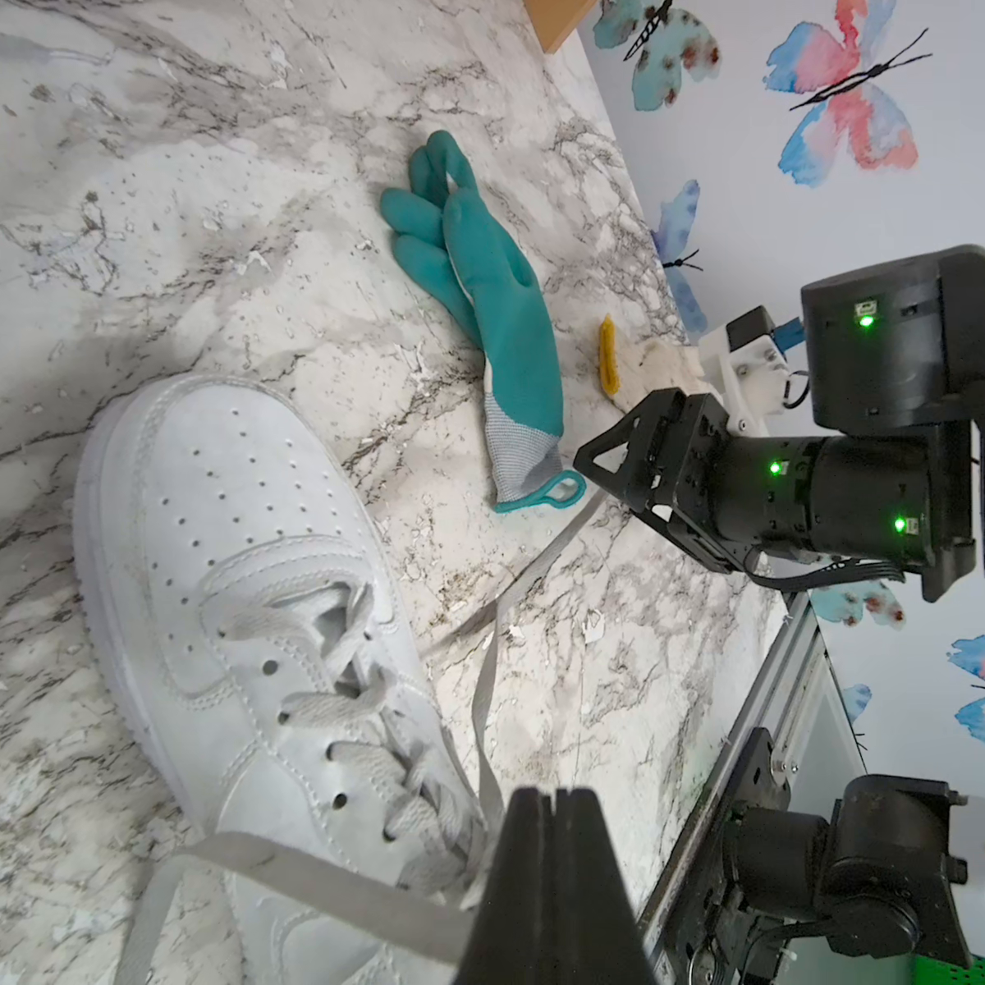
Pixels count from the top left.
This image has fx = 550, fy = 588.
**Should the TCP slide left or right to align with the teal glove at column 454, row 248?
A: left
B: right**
A

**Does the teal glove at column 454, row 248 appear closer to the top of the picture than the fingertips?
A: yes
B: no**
A

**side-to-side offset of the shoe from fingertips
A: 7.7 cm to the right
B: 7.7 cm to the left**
B

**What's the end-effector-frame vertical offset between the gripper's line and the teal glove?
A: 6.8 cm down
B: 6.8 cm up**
B

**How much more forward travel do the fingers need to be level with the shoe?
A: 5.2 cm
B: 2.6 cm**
A

